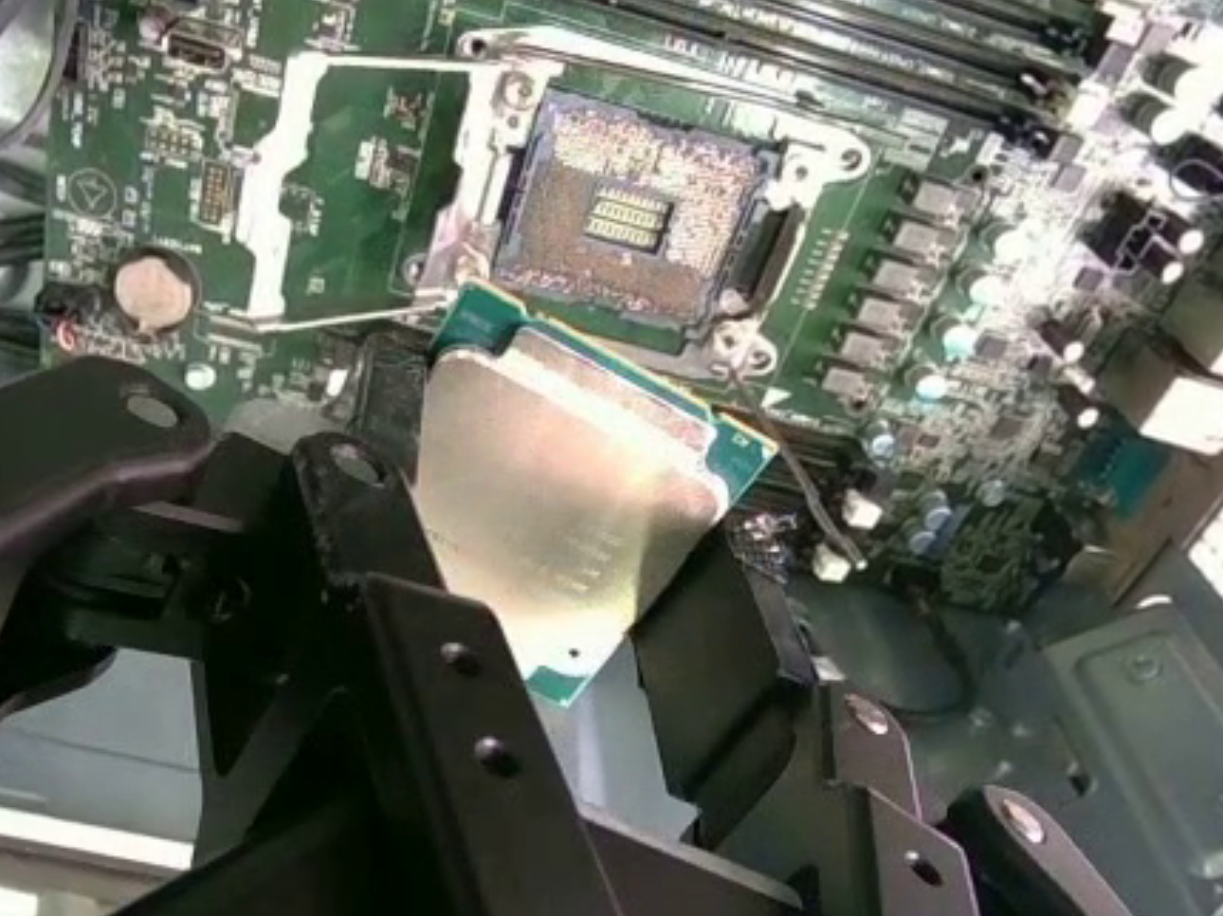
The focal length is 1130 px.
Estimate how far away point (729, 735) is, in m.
0.129
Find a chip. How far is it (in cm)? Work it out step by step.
Pixel: (635, 209)
Edges: (518, 184), (737, 245)
Apparent size = √((737 - 518)² + (245 - 184)²) = 227 px
True size ≈ 5.8 cm
Depth = focal length · true size / apparent size = 1130 · 5.8 / 227 = 28.9 cm
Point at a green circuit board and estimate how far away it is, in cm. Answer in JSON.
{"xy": [951, 52], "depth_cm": 25.6}
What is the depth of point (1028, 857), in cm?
10.6
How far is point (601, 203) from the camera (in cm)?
27.8
